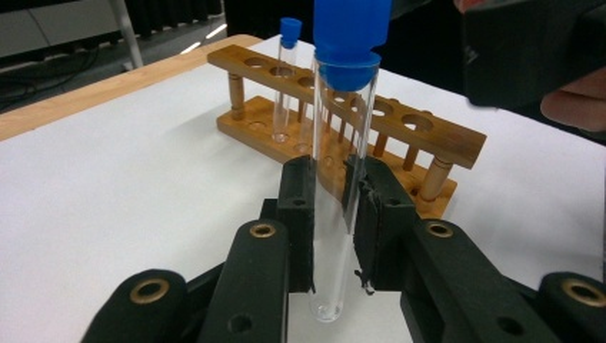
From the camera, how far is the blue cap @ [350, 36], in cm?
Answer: 5.8 cm.
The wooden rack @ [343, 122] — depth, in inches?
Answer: 2.6 in.
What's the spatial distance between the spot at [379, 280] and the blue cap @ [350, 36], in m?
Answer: 0.056 m.
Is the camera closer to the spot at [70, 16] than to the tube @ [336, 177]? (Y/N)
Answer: N.
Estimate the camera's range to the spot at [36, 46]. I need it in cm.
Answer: 132.5 cm.
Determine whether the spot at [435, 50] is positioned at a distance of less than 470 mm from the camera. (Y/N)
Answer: N.
